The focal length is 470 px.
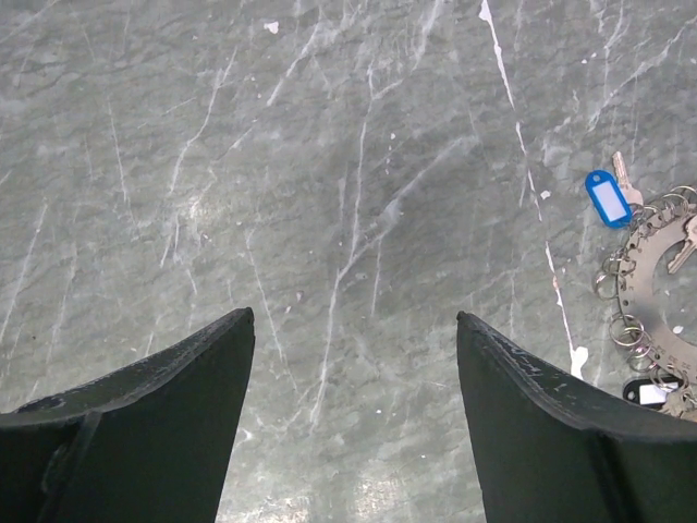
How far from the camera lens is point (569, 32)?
383 millimetres

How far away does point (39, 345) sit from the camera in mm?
351

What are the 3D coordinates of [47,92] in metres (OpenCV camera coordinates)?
(-0.239, -0.135, 0.385)

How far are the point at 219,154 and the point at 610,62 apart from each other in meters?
0.328

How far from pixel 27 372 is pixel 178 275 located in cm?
12.6

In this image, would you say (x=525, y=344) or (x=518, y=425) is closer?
(x=518, y=425)

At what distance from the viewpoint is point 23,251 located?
0.364 m

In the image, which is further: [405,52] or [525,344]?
[405,52]

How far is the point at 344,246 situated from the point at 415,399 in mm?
124

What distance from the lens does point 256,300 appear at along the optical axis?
35.2cm

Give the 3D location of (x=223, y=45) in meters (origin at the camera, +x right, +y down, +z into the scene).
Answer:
(-0.101, -0.176, 0.388)

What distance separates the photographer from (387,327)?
346 mm

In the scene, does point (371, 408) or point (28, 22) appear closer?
point (371, 408)

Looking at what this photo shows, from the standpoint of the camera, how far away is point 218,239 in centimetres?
36.1

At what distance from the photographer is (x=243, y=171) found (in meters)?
0.369

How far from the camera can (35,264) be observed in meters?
0.362

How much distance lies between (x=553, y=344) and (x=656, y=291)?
9.2 cm
